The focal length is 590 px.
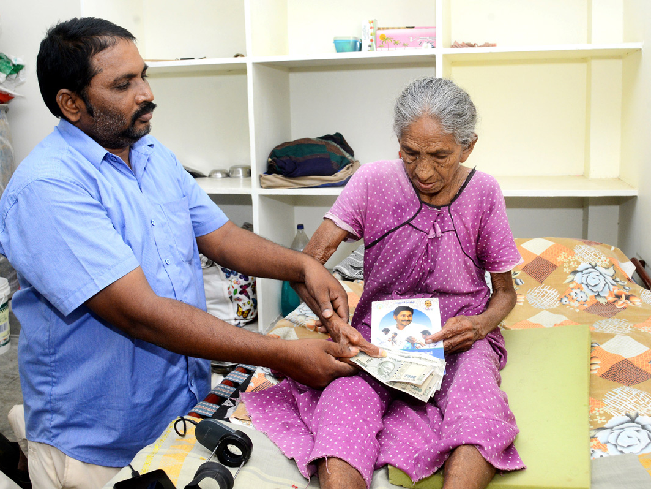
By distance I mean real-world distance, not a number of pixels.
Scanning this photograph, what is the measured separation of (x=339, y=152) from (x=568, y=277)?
1475 mm

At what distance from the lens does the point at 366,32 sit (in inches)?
127

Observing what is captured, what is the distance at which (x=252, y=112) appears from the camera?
3.27 m

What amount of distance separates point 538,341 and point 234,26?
9.10 ft

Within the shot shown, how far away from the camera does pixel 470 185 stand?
6.79 ft

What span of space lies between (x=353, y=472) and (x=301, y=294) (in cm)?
77

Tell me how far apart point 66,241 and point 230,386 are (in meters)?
0.86

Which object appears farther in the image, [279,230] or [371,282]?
[279,230]

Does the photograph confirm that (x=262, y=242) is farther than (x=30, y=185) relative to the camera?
Yes

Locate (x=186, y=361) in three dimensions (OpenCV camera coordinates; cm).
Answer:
(-46, 39, 194)

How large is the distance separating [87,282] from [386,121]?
2.63 metres

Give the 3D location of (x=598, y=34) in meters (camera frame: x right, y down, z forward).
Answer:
(1.55, -1.19, 3.33)

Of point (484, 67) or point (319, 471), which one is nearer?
point (319, 471)

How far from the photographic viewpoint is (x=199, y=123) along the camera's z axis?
13.2 feet

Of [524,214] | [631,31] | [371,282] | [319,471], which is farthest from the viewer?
[524,214]

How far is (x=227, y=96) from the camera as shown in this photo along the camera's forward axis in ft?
13.0

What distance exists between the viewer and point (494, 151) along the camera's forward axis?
3.69 m

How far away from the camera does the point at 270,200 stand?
11.6 ft

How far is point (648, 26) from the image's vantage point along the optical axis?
111 inches

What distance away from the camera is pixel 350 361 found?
1.82 m

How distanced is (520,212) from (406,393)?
7.41 ft

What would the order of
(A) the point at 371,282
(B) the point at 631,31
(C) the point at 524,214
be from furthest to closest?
(C) the point at 524,214
(B) the point at 631,31
(A) the point at 371,282

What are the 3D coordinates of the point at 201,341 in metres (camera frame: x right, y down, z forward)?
(-0.35, 0.27, 1.63)
